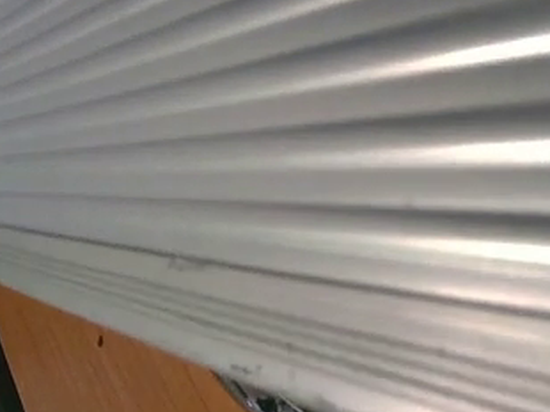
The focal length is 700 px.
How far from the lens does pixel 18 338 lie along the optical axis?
12.89 inches

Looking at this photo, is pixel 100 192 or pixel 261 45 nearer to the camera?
pixel 261 45

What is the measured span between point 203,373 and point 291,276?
129mm

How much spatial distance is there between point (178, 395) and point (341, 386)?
14.7 centimetres

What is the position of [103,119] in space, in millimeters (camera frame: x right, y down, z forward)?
(-22, -11, 92)

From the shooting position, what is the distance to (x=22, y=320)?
12.65 inches

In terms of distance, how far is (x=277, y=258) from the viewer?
0.068 metres

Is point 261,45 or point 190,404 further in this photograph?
point 190,404

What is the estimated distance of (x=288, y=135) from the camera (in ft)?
0.221

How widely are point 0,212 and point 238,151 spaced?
5.6 centimetres

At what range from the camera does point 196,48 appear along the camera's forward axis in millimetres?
78

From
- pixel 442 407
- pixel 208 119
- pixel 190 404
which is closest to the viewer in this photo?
pixel 442 407

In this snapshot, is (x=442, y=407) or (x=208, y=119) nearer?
(x=442, y=407)

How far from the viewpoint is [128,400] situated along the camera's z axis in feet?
0.754

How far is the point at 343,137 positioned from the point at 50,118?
0.056 meters

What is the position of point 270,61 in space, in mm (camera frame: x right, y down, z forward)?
(0, -14, 69)

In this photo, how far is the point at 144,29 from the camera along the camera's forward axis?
86 mm

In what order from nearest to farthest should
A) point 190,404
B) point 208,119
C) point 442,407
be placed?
point 442,407 → point 208,119 → point 190,404

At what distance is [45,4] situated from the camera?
105 millimetres

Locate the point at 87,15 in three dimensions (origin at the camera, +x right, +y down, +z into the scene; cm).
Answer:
(-2.5, -2.6, 9.6)

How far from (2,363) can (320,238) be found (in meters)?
0.336

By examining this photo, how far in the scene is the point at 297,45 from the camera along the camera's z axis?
67 mm
